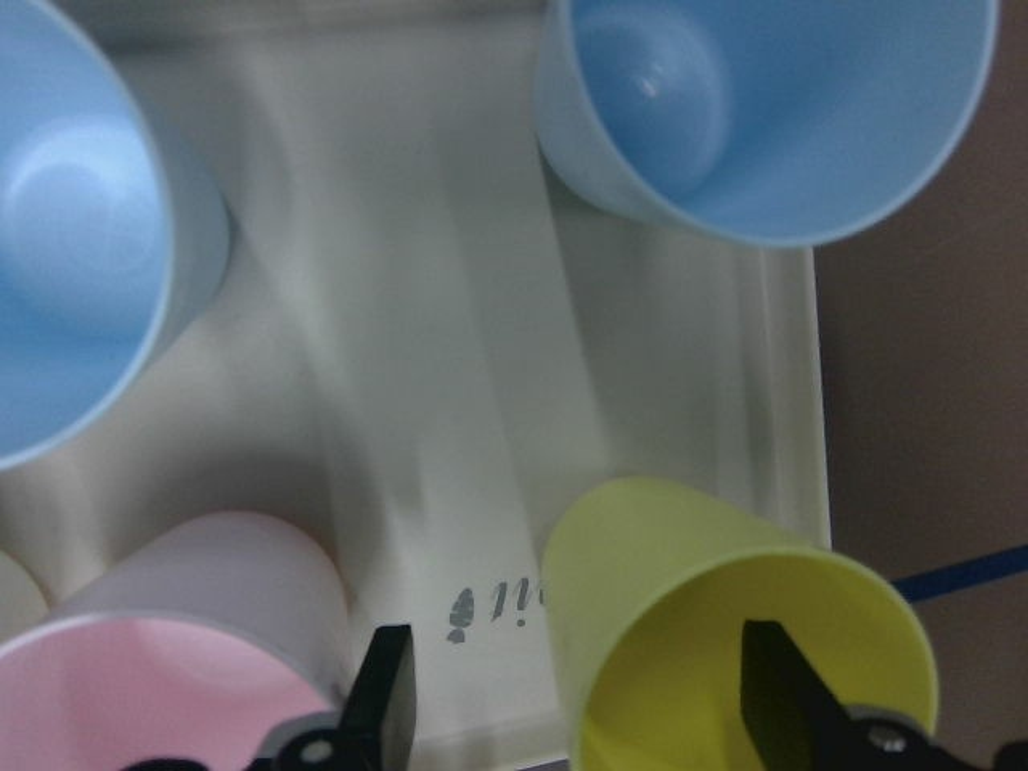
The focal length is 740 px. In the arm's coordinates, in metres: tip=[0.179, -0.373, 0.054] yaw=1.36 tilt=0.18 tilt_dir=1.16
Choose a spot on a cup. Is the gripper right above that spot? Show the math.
Cup: pixel (659, 571)
Spot straight below the gripper: (576, 655)
Offset right in the image ≈ 0.013 m
Offset up in the image ≈ 0.023 m
Image right, in the arm's axes = (cos(yaw), sin(yaw)) = (cos(1.36), sin(1.36)) = (0.209, 0.978)
Image up, in the arm's axes = (-sin(yaw), cos(yaw)) = (-0.978, 0.209)
Move = offset right × image right + offset up × image up = 0.013 × (0.209, 0.978) + 0.023 × (-0.978, 0.209) = (-0.020, 0.018) m
Goal = tip + move = (0.179, -0.373) + (-0.020, 0.018) = (0.159, -0.355) m
Length of the move = √((-0.020)² + 0.018²) = 0.027 m
Lined up (within 0.02 m)? 0.027 ≥ 0.02, so no
